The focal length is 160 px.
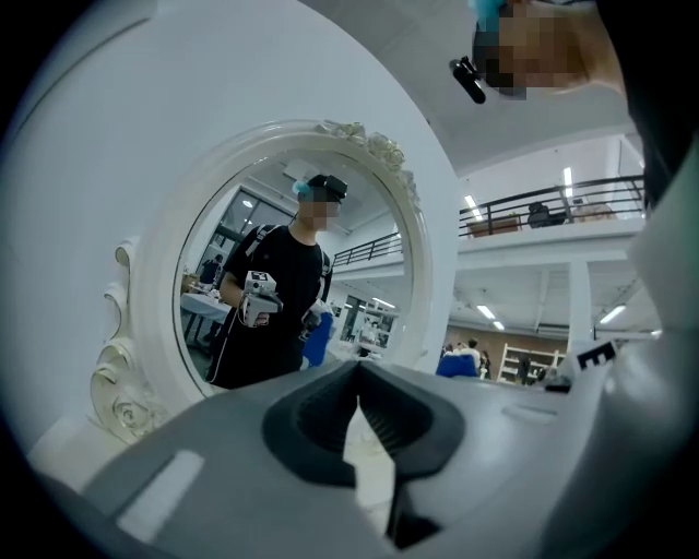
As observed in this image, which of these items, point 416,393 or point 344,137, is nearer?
point 416,393

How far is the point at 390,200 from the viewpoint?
39.3 centimetres

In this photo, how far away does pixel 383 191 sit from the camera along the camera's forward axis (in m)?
0.38

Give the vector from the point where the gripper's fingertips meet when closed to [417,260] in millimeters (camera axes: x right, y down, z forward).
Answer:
(155, -100, 291)

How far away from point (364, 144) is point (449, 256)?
48.2 centimetres

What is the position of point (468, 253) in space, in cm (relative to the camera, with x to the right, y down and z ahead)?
(183.6, -40.3, 232.4)

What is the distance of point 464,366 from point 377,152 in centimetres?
41.5

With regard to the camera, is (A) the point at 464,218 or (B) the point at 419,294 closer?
(B) the point at 419,294

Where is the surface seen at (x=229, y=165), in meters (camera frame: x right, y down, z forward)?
(-0.175, -0.161, 0.173)

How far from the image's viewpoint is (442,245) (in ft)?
1.75

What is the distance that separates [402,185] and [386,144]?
0.10m

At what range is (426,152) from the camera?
0.52 m

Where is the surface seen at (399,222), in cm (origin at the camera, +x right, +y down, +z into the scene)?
(11.9, -14.8, 40.9)

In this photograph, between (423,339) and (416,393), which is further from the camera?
(423,339)

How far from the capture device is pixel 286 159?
256 millimetres

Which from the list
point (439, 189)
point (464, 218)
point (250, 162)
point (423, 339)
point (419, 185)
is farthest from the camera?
point (464, 218)

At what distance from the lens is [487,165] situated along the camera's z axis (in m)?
2.46

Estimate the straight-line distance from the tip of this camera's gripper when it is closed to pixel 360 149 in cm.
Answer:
37.6

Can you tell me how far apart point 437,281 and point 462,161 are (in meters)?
4.24

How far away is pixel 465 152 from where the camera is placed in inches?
108.13

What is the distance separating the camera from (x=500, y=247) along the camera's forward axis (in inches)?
73.66

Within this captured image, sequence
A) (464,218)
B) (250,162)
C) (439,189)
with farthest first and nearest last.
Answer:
(464,218) → (439,189) → (250,162)

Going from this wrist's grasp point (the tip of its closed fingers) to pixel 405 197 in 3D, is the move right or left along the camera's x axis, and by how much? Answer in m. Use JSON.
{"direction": "right", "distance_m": 0.119}

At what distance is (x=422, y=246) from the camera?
0.39m

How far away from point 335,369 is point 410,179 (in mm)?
421

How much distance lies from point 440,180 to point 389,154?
1.301 feet

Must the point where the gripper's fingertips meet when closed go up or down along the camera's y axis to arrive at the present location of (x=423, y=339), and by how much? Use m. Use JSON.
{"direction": "down", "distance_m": 0.101}
